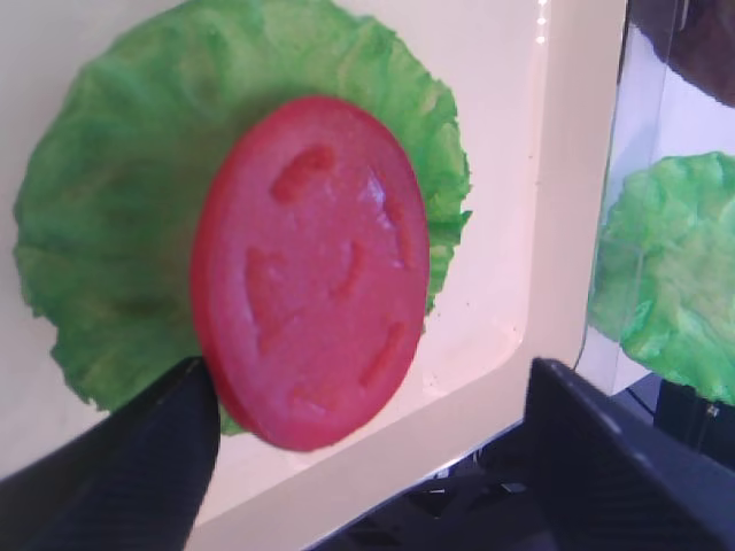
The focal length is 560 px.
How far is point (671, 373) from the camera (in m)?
0.277
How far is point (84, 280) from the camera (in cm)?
12.6
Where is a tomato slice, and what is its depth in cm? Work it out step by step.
Pixel: (310, 263)
Edges: (288, 447), (331, 99)
Span in pixels = √((331 − 288)² + (447 − 99)²) = 351 px
Real span ≈ 7.5 cm
Distance from the camera = focal length × real span ÷ span in pixels = 560 × 7.5 ÷ 351 = 12.0 cm
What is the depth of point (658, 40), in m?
0.198
